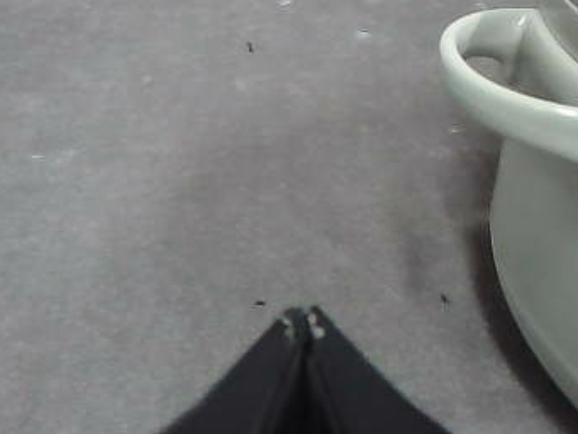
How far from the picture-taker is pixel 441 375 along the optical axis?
0.903ft

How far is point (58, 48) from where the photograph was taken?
51.0 cm

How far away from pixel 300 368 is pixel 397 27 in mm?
442

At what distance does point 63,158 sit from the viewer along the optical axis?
398 mm

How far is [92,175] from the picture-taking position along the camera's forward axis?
0.383 meters

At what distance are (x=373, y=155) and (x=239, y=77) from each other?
11.8 cm

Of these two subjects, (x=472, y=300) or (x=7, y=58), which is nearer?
(x=472, y=300)

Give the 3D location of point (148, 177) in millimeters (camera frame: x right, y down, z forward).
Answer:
(-70, -20, 382)

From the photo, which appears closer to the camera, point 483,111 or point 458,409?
point 483,111

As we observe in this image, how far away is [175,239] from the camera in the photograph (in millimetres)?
341

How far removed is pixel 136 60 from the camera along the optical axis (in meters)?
0.491

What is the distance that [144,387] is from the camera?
27.5 cm

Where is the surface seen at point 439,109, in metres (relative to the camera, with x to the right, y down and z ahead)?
(0.084, -0.060, 0.426)

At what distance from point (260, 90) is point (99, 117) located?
9.4cm

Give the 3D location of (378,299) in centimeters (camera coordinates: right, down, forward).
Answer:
(3.6, 3.3, 30.7)

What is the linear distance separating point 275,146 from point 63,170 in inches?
4.24

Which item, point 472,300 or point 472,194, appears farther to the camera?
point 472,194

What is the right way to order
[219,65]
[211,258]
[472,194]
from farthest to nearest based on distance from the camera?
1. [219,65]
2. [472,194]
3. [211,258]

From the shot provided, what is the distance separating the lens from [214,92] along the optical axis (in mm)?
452

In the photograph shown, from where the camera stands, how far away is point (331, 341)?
0.115 meters

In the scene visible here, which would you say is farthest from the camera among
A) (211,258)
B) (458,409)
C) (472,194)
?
(472,194)

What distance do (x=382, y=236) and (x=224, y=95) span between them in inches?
6.20

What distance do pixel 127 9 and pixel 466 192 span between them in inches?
12.55
